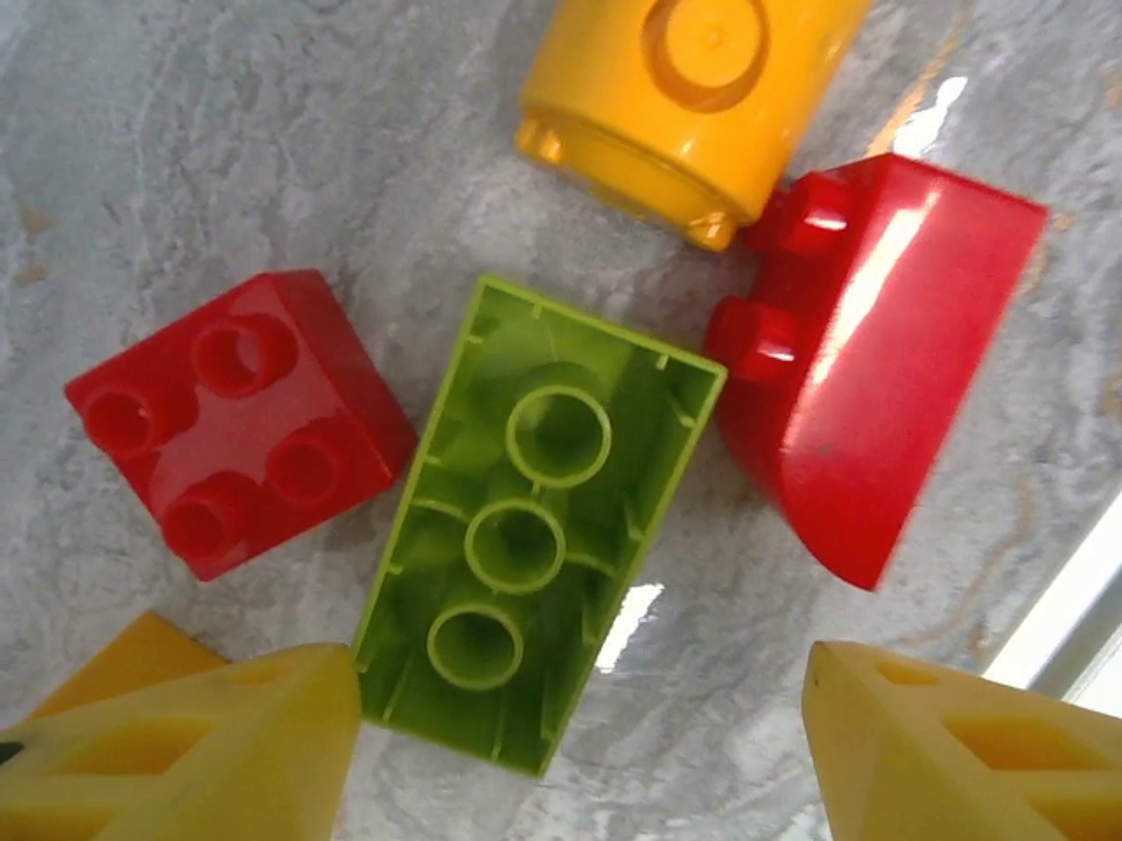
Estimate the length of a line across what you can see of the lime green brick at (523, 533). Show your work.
True span ≈ 3.1 cm
Endpoints: (405, 487), (633, 576)
Apparent span = √((633 − 405)² + (576 − 487)²) = 245 px
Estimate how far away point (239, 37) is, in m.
0.094
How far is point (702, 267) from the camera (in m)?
0.103
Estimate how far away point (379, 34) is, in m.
0.094
